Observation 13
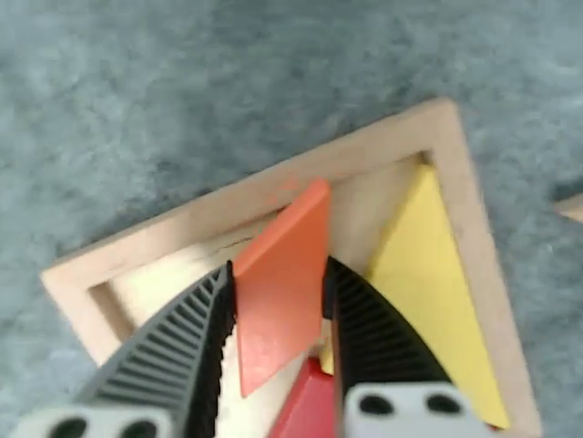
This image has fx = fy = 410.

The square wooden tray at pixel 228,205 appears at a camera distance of 4 inches.
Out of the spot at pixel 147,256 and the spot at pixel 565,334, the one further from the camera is the spot at pixel 565,334.
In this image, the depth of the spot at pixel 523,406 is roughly 5 inches.
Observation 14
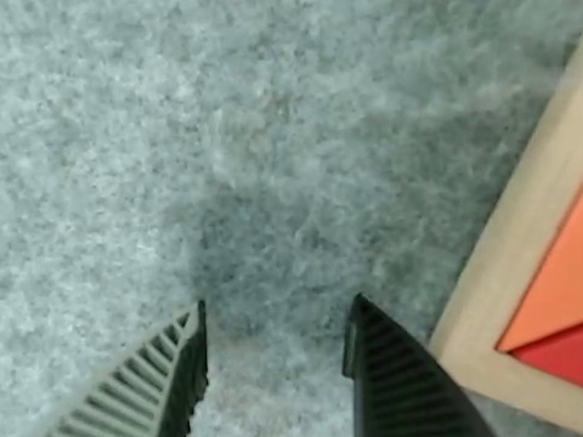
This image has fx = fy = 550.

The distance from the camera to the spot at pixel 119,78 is 4 inches.
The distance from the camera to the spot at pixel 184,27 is 4 inches.
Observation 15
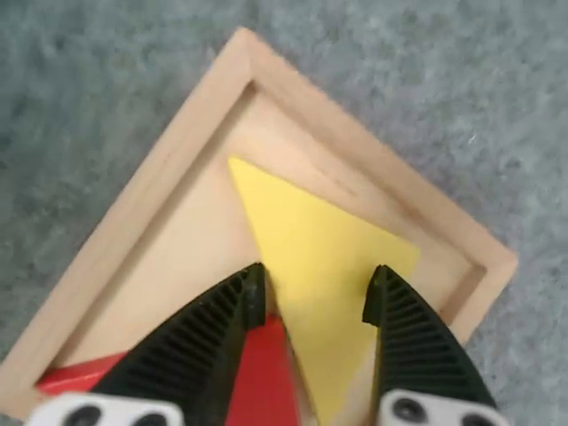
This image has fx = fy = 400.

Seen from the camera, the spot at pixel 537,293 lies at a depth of 7 inches.
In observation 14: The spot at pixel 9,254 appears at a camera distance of 4 inches.
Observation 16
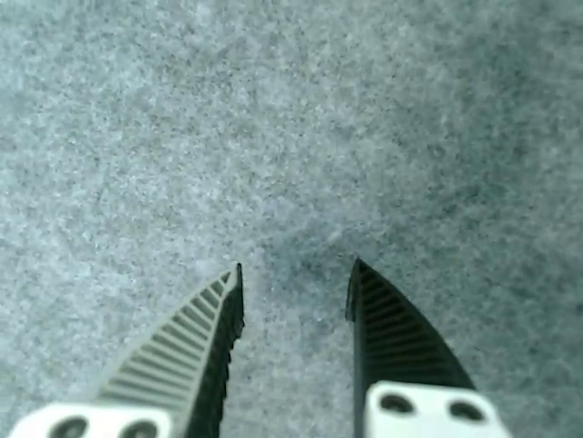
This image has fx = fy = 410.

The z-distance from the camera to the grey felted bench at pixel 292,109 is 5 inches.
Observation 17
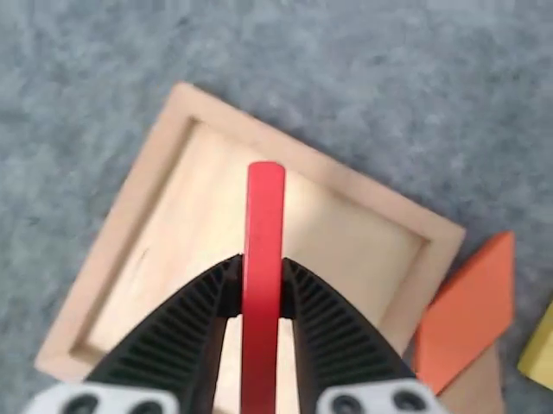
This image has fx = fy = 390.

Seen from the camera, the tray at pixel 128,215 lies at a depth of 6 inches.
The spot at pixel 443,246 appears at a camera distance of 6 inches.
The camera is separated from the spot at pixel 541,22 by 6 inches.
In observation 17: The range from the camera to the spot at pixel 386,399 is 3 inches.
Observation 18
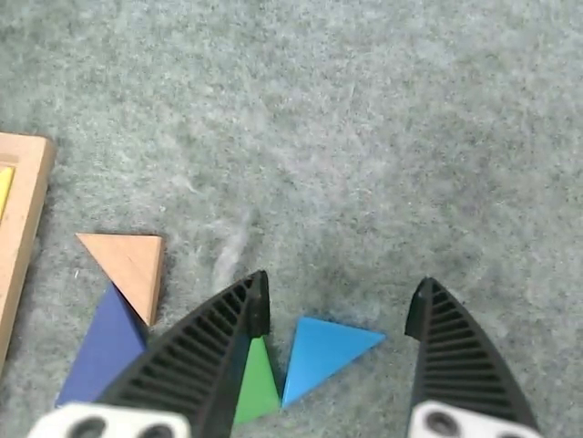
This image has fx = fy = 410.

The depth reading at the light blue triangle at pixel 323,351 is 7 inches.
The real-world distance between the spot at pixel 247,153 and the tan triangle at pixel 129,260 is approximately 3 inches.
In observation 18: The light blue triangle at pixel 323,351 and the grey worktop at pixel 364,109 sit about 5 inches from each other.
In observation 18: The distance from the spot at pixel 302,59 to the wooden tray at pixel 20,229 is 6 inches.
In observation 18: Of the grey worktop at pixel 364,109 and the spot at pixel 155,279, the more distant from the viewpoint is the grey worktop at pixel 364,109.
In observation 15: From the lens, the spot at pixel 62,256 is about 5 inches away.
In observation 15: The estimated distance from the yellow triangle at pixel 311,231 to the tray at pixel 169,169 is 2 inches.
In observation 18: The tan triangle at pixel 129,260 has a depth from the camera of 7 inches.
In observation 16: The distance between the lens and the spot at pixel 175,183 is 5 inches.
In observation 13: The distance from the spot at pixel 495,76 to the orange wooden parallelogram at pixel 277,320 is 4 inches.
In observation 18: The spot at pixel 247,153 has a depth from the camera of 8 inches.
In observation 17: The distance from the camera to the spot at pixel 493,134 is 6 inches.
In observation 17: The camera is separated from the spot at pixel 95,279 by 6 inches.
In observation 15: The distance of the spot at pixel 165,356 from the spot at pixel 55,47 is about 3 inches.
